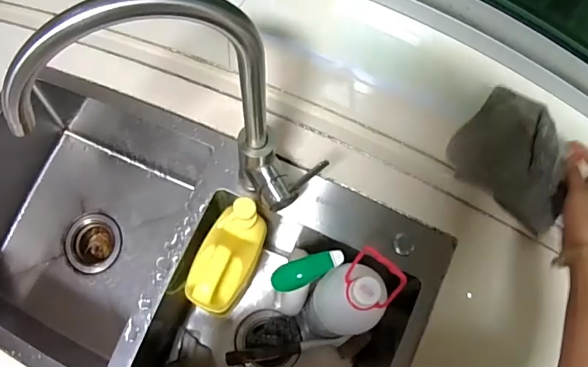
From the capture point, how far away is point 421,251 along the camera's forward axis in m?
0.64

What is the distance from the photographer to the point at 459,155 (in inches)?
18.51

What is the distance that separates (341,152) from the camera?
66.5 centimetres

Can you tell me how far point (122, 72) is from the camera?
2.312ft

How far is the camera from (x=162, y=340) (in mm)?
743

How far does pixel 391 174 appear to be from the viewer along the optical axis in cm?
66.7

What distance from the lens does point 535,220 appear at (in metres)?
0.43

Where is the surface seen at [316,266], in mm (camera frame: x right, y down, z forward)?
(28, 103, 576)

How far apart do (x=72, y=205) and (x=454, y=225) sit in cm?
70.6

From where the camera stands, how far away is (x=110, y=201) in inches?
33.80

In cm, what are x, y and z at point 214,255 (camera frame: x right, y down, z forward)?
(-10.1, 9.0, 58.2)

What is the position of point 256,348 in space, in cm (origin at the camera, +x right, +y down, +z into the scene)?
(-6.2, 27.2, 73.6)

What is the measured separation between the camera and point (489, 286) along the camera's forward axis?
24.21 inches
